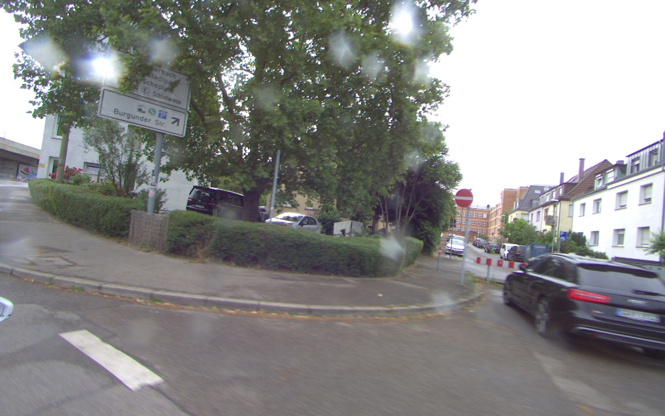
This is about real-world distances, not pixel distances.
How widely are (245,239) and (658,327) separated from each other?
7448mm

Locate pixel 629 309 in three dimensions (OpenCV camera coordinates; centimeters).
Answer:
(435, 131, 504)

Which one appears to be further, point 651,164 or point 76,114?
point 651,164

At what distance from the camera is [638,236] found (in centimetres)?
2559

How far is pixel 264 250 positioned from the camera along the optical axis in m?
7.99

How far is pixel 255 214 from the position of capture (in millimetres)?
14536

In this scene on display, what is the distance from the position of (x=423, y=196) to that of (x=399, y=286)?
17.9 metres

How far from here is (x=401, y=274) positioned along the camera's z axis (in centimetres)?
1175

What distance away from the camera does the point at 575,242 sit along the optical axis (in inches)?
1342

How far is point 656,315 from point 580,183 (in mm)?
48303

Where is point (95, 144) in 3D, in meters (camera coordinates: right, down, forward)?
(-9.91, -2.92, 14.18)

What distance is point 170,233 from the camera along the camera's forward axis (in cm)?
794

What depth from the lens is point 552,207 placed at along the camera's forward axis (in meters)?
47.5

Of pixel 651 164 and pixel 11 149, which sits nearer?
pixel 651 164

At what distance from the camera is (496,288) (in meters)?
12.8

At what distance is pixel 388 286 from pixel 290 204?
3.51 m

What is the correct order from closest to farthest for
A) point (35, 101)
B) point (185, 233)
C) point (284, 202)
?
point (185, 233)
point (284, 202)
point (35, 101)

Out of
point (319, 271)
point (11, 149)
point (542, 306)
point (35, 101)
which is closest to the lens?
point (542, 306)

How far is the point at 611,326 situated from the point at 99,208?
36.5 feet

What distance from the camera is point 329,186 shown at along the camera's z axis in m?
10.8

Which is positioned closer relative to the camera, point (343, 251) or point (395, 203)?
point (343, 251)

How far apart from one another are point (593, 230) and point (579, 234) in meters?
1.15

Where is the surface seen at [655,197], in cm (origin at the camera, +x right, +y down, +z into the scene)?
(2240, -131, 2384)
